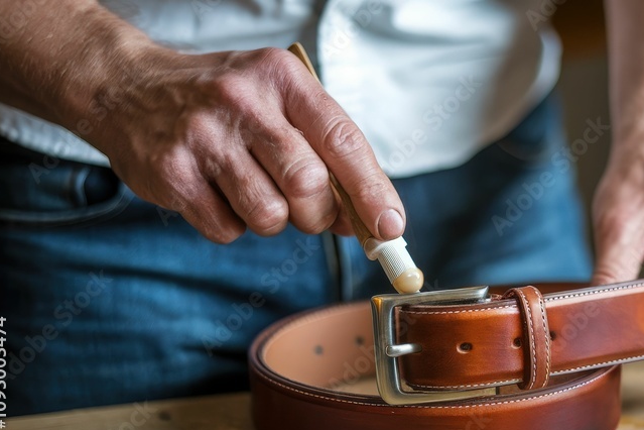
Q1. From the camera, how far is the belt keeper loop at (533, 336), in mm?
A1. That's 530 mm.

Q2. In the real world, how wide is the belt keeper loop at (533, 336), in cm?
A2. Probably around 1.0 cm.

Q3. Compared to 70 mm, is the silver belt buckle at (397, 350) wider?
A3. No.

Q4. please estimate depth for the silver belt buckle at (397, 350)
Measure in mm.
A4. Its depth is about 520 mm.

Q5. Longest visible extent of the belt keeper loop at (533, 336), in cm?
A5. My estimate is 4.1 cm.

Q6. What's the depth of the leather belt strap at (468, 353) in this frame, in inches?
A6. The depth is 20.6 in.

